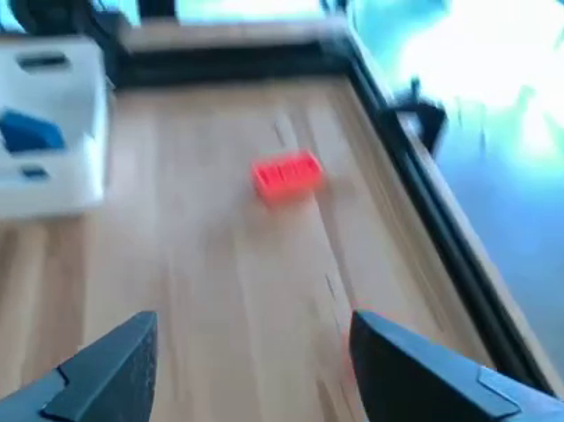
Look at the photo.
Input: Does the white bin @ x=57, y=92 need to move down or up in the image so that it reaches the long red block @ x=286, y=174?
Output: down
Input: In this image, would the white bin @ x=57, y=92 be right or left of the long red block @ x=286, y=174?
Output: left
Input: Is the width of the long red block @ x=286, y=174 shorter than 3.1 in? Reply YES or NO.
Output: YES
